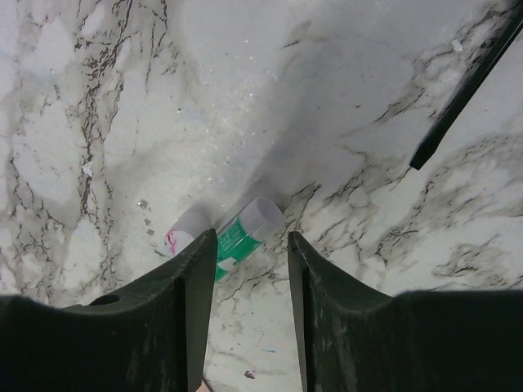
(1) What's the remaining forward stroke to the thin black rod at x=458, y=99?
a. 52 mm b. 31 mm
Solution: b
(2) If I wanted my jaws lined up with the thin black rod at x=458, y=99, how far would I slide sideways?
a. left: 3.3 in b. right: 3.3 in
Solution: b
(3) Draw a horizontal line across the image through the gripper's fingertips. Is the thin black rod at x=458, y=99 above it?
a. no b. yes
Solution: b
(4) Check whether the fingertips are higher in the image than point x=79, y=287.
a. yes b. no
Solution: a
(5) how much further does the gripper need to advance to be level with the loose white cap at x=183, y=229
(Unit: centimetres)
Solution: 1.3 cm.
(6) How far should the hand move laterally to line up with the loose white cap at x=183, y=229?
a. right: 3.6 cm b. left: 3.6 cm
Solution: b
